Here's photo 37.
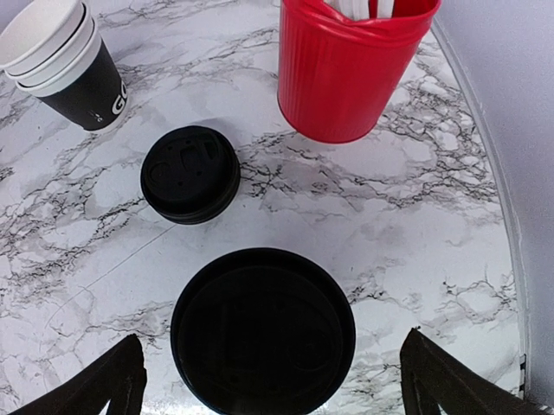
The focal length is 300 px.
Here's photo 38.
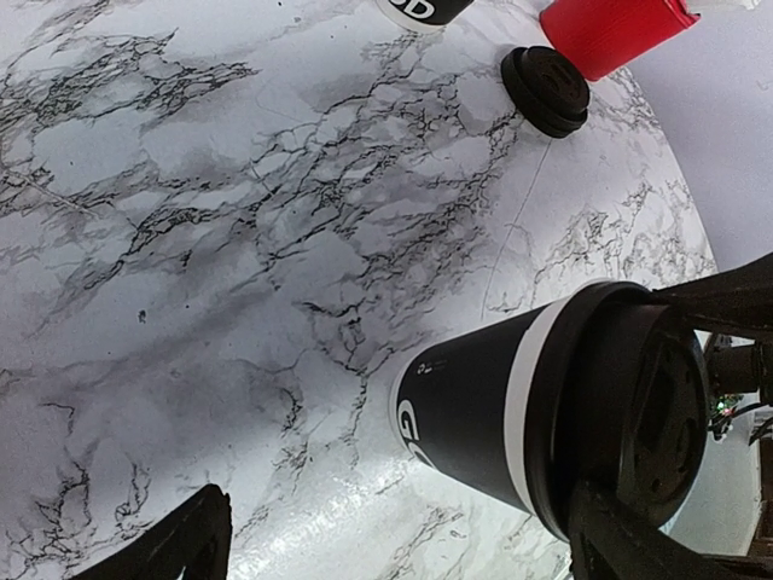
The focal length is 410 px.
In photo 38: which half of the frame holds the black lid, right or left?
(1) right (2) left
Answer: (1) right
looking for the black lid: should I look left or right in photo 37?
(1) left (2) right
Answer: (1) left
